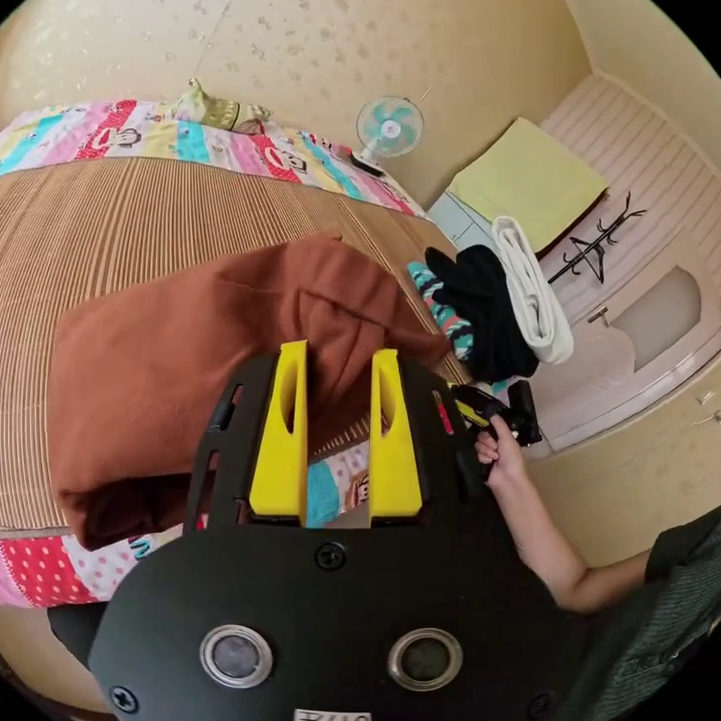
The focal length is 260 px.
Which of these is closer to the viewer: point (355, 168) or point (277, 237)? Point (277, 237).
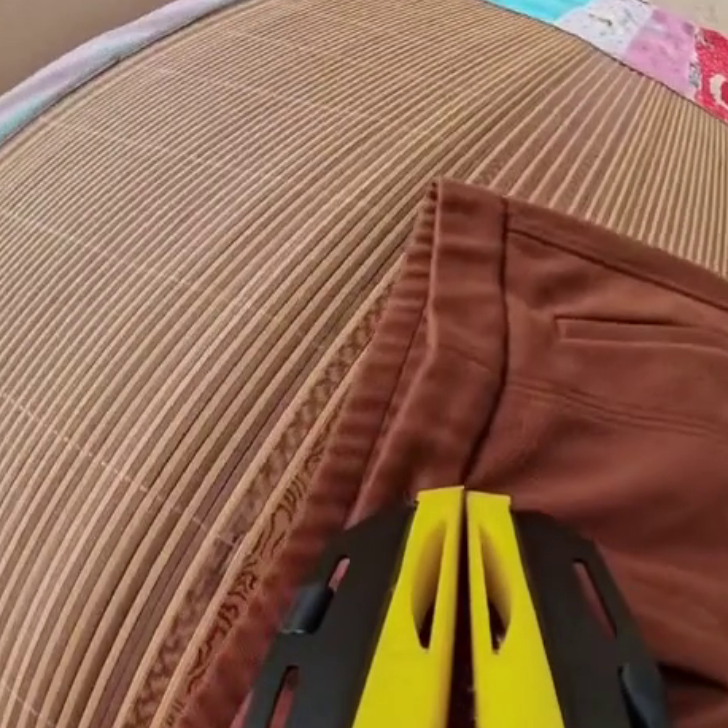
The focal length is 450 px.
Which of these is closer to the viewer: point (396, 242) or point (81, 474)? Point (81, 474).
